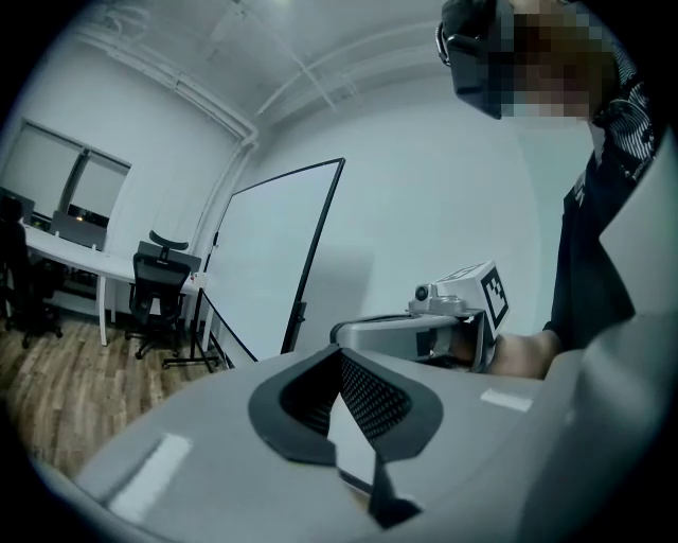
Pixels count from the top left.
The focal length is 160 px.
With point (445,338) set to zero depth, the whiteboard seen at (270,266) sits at 0.529 metres.
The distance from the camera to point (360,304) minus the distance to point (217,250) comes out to -0.249 metres.
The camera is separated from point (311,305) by 1.008 metres.
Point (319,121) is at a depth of 1.626 metres.
